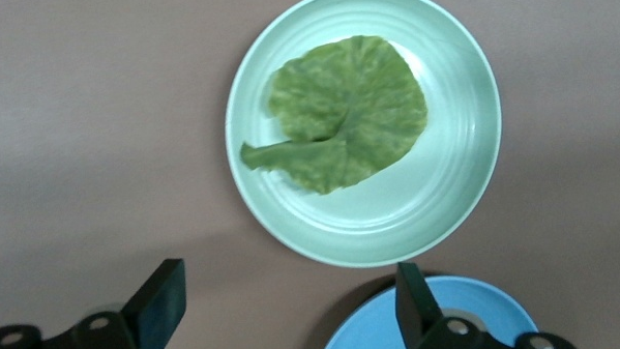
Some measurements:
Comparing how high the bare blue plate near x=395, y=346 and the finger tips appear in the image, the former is lower.
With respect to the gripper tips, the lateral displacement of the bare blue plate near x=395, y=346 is 7.4 cm right.
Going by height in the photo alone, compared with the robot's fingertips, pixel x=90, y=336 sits lower.
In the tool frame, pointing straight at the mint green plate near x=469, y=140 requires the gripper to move up.
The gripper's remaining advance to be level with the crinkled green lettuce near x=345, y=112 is 13.2 cm.
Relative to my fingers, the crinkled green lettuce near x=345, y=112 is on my right.
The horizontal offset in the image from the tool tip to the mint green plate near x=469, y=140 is 12.8 cm right.
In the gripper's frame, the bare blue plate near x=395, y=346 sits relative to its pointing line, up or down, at 12.1 cm down.
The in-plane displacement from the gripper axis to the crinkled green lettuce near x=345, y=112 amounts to 3.1 cm right and 6.6 cm up.
